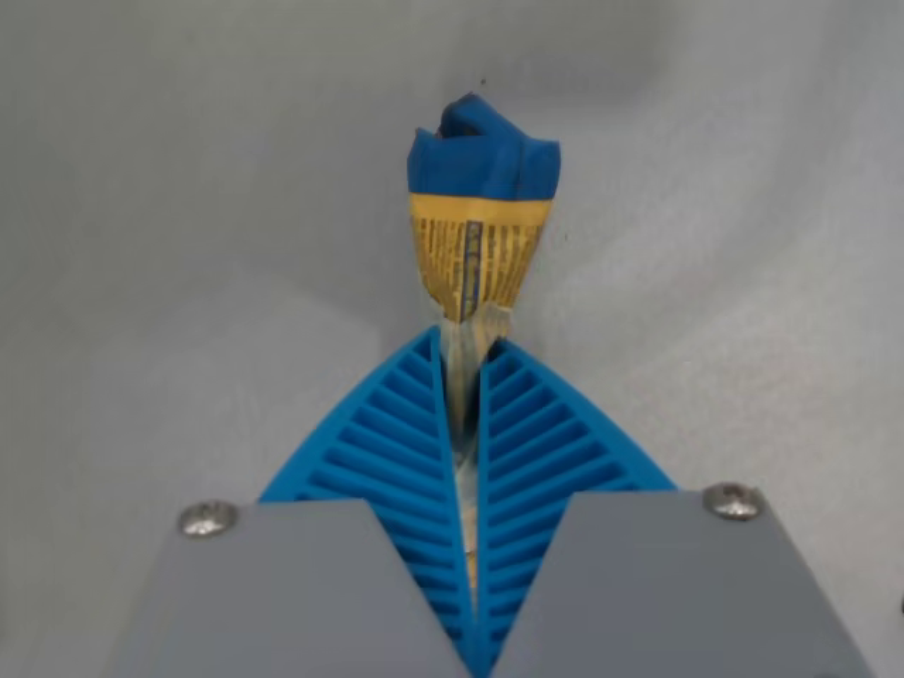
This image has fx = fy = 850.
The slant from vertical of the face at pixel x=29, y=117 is 90 deg.
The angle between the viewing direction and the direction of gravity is 22 deg.
